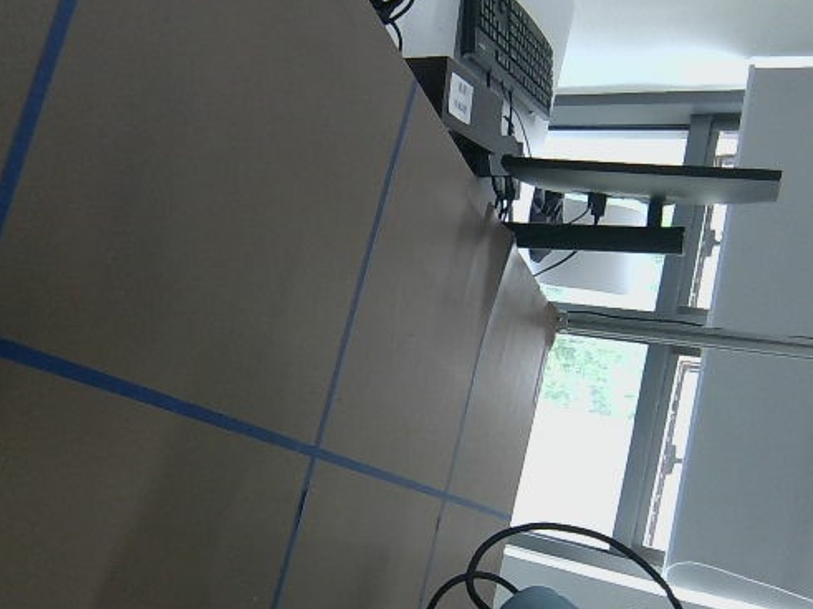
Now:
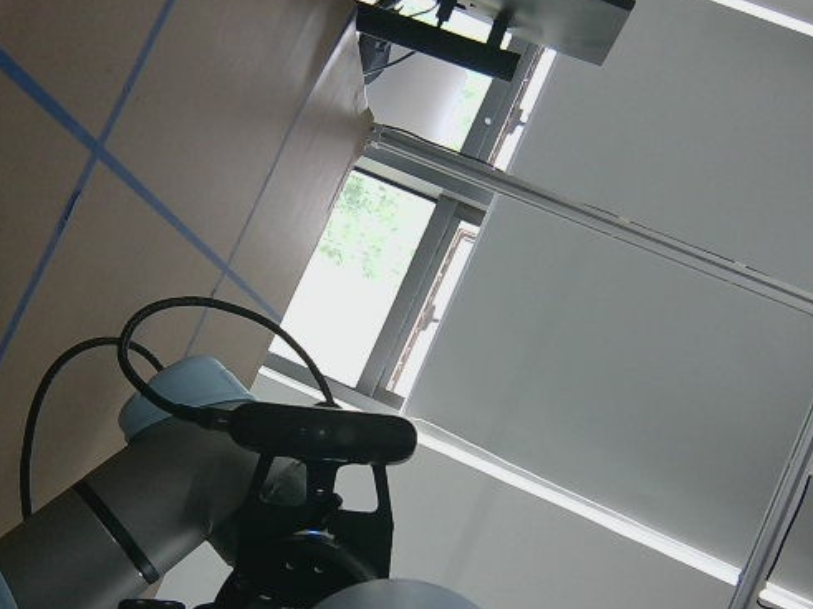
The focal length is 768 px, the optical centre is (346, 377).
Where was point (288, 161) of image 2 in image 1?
[483, 382]
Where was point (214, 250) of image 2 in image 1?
[431, 485]
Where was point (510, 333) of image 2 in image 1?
[768, 464]
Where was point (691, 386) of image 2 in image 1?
out of view
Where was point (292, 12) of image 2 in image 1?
[455, 269]
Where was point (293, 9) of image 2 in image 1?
[456, 265]
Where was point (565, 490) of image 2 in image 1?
out of view
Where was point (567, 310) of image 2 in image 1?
out of view
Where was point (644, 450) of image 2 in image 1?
out of view
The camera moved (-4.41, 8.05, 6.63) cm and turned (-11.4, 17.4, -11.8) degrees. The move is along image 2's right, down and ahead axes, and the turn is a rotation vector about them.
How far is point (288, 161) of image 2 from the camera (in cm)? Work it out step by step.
Same point in image 1: (483, 382)
Lens distortion: small
Without the rotation = (483, 382) rotated by (11.4, -17.4, 11.8) degrees = (261, 232)
Shift in y = 232 − 161 = 71 px
Pixels from centre = 232 − 377 = -145 px
Depth = (focal length × move down − pixels from centre × move ahead) / shift = (768 × 8.05 − (-145) × 6.63) / 71 = (6182.4 − (-961.35)) / 71 = 7143.75 / 71 = 100.6 cm
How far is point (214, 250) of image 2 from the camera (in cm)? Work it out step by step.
Same point in image 1: (431, 485)
Lens distortion: small
Without the rotation = (431, 485) rotated by (11.4, -17.4, 11.8) degrees = (188, 323)
Shift in y = 323 − 250 = 73 px
Pixels from centre = 323 − 377 = -54 px
Depth = (focal length × move down − pixels from centre × move ahead) / shift = (768 × 8.05 − (-54) × 6.63) / 73 = (6182.4 − (-358.02)) / 73 = 6540.42 / 73 = 89.6 cm
